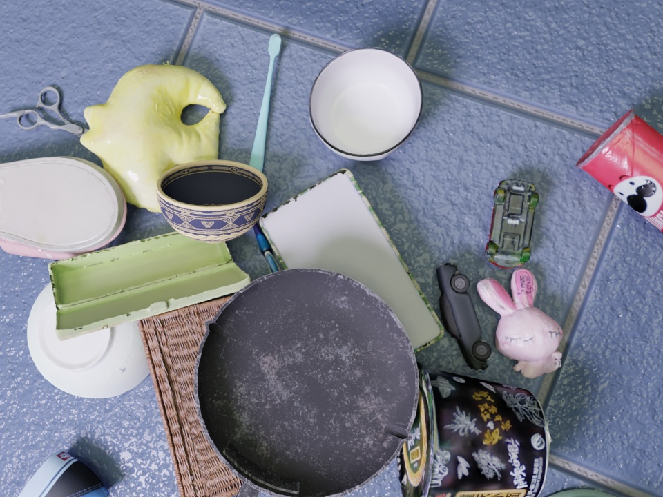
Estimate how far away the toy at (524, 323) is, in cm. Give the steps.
Edges: (516, 269), (552, 372)
Actual size ≈ 11.0 cm
Size in pixels = √((552 − 516)² + (372 − 269)²) = 109 px
Focal length ≈ 630 px
Depth = focal length × actual size / size in pixels = 630 × 11.0 / 109 = 63.6 cm
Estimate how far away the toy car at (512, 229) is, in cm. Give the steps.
Edges: (517, 179), (504, 268)
Actual size ≈ 9.2 cm
Size in pixels = √((517 − 504)² + (268 − 179)²) = 90 px
Depth = focal length × actual size / size in pixels = 630 × 9.2 / 90 = 64.4 cm
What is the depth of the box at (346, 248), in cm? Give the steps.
Edges: (316, 183), (416, 351)
Actual size ≈ 20.6 cm
Size in pixels = √((416 − 316)² + (351 − 183)²) = 196 px
Depth = focal length × actual size / size in pixels = 630 × 20.6 / 196 = 66.2 cm
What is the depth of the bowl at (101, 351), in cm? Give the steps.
Edges: (26, 324), (149, 375)
Actual size ≈ 14.5 cm
Size in pixels = √((149 − 26)² + (375 − 324)²) = 133 px
Depth = focal length × actual size / size in pixels = 630 × 14.5 / 133 = 68.7 cm
